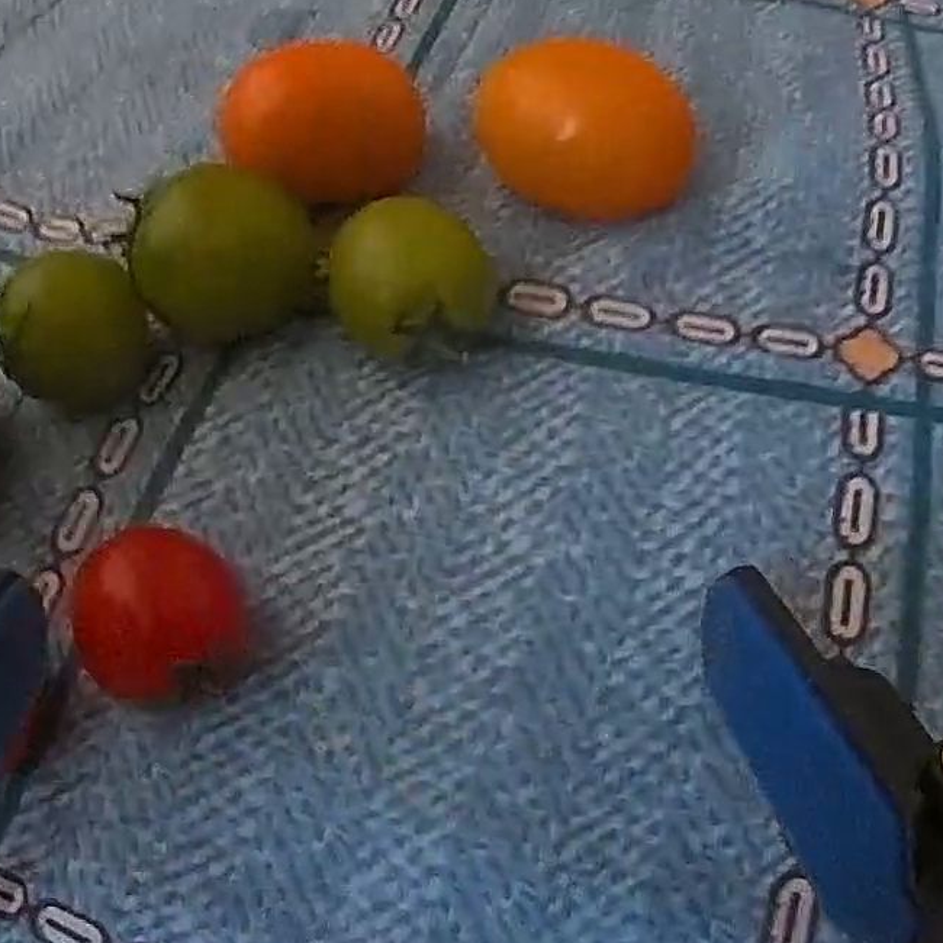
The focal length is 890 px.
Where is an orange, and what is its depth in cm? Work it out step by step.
Pixel: (589, 131)
Endpoints: (475, 91), (693, 163)
Size in the image = sqrt((693 - 475)**2 + (163 - 91)**2) = 230 px
Real size ~ 4.4 cm
Distance = focal length * real size / size in the image = 890 * 4.4 / 230 = 17.0 cm
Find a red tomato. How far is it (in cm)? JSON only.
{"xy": [154, 602], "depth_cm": 11.7}
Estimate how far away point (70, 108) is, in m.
0.22
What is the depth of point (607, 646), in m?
0.12
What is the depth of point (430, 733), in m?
0.12
